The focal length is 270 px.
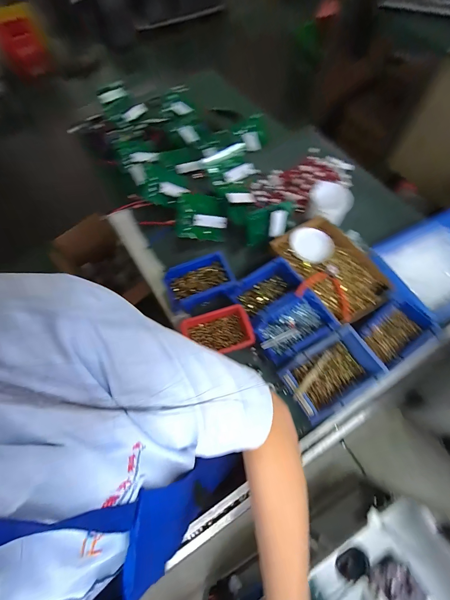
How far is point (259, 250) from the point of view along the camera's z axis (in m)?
0.717

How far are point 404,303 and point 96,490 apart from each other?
656mm

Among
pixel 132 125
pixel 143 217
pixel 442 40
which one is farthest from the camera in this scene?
pixel 442 40

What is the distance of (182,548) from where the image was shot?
51.3 cm

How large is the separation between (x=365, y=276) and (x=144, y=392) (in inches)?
24.82

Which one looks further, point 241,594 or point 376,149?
point 376,149

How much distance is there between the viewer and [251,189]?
0.810 meters

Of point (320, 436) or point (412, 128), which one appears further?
point (412, 128)

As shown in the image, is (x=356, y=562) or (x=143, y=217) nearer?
(x=356, y=562)

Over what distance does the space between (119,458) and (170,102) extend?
130.4cm

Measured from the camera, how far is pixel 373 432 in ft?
1.955

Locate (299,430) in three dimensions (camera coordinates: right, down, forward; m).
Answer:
(0.157, 0.274, 0.563)

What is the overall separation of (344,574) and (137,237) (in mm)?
803

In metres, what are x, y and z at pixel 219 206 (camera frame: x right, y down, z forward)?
(-0.016, -0.254, 0.724)

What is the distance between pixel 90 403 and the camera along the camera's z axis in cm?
16.4

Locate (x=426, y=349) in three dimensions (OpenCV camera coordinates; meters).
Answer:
(0.496, 0.122, 0.659)

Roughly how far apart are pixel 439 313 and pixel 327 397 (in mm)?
362

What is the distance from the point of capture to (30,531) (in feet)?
0.460

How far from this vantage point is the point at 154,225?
2.592ft

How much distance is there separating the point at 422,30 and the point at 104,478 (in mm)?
2170

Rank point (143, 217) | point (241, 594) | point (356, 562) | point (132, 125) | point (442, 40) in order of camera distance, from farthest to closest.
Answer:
1. point (442, 40)
2. point (132, 125)
3. point (143, 217)
4. point (241, 594)
5. point (356, 562)

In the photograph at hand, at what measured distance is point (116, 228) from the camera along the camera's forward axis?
0.776 m

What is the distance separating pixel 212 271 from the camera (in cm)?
66.9
